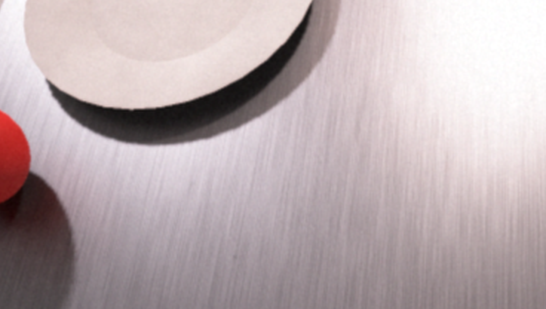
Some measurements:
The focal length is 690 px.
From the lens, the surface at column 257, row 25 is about 49.4cm away.
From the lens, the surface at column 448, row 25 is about 47.0cm away.
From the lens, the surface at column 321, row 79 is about 47.1cm away.
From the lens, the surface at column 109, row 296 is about 42.0cm away.
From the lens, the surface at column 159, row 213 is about 44.3cm away.
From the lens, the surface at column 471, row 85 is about 44.1cm away.
